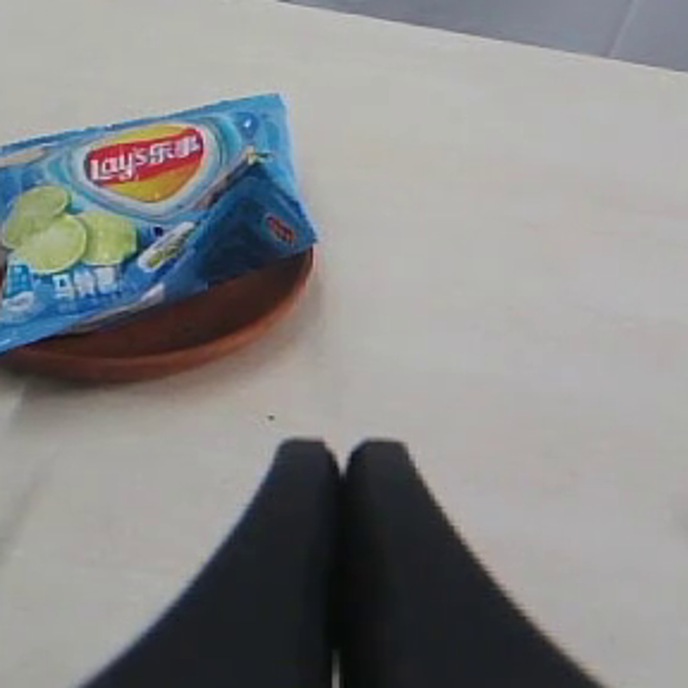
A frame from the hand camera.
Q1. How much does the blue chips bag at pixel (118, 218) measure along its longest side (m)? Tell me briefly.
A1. The maximum extent of the blue chips bag at pixel (118, 218) is roughly 0.104 meters.

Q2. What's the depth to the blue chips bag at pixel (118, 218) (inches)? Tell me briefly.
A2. The z-distance from the camera to the blue chips bag at pixel (118, 218) is 15.4 inches.

